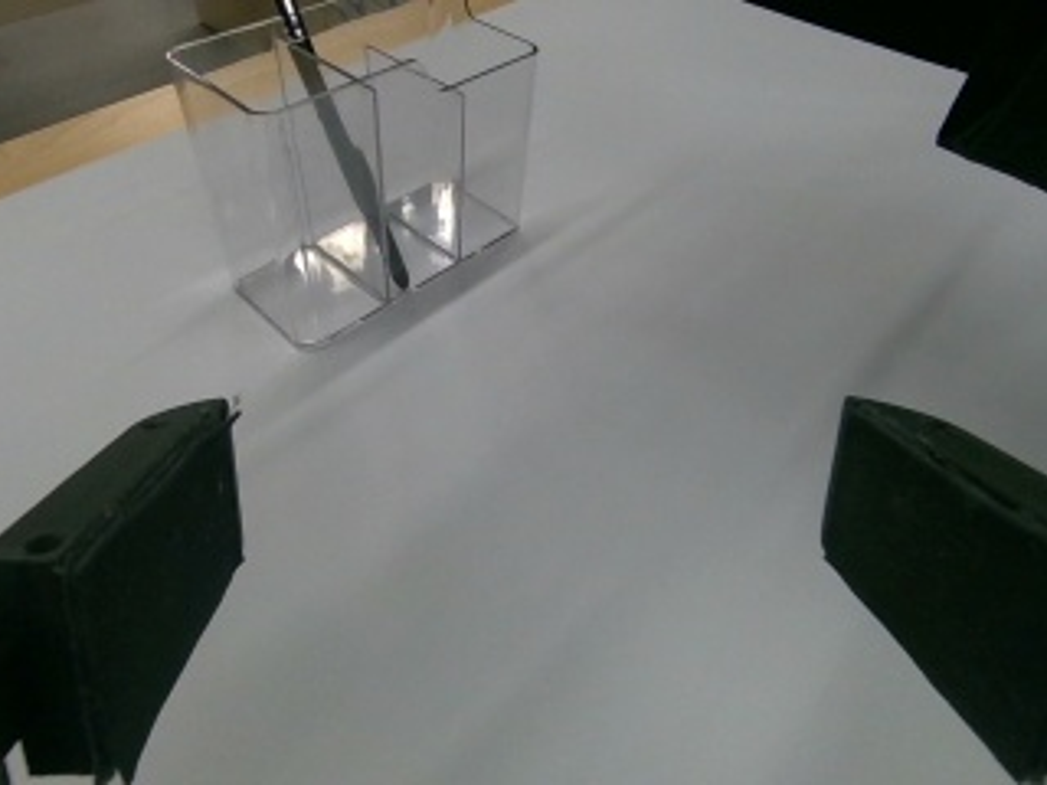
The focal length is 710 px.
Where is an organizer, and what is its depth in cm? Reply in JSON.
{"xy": [358, 139], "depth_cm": 23.9}
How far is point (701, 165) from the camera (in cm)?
38.5
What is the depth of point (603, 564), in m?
0.226
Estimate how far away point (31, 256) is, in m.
0.323
